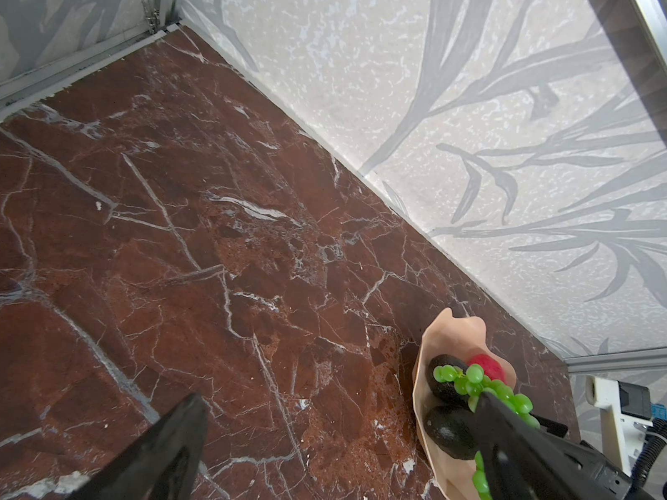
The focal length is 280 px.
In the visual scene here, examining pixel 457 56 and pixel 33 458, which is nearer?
pixel 33 458

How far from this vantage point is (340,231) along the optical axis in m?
0.445

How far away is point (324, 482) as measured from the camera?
29.9 centimetres

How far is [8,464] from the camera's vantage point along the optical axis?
7.49 inches

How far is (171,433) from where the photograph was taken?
3.05 inches

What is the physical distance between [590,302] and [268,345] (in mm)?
734

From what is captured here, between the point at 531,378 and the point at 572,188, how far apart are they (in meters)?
0.409

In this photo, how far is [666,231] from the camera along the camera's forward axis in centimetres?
46.7

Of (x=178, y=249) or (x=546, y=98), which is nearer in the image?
(x=178, y=249)

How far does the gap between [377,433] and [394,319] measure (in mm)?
151

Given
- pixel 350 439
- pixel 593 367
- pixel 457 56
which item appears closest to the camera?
pixel 350 439

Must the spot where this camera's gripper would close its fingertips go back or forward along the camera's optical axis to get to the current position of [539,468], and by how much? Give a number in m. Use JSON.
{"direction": "back", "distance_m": 0.032}

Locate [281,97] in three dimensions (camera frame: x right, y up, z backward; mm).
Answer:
(-91, 251, -492)

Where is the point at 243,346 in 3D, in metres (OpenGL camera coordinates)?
(-0.096, -0.096, -0.301)

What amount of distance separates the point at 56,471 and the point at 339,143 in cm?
50.7

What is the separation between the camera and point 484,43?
363 mm

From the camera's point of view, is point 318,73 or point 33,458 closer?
point 33,458

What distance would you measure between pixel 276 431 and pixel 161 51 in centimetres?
45.9

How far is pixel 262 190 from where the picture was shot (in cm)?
38.6

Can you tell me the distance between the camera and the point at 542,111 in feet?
1.302

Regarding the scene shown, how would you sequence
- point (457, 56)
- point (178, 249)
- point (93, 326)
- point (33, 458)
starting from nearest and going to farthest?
point (33, 458), point (93, 326), point (178, 249), point (457, 56)

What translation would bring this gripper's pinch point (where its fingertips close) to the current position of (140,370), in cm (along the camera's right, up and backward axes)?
(-16.9, -4.7, -15.0)

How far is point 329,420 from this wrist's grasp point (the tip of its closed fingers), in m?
0.267

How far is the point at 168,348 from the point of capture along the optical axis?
263 mm

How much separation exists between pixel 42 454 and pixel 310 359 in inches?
8.83

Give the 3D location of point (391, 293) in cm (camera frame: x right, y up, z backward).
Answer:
(9.6, -6.7, -46.1)

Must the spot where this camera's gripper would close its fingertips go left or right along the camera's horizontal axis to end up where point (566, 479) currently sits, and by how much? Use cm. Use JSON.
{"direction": "right", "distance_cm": 4.8}
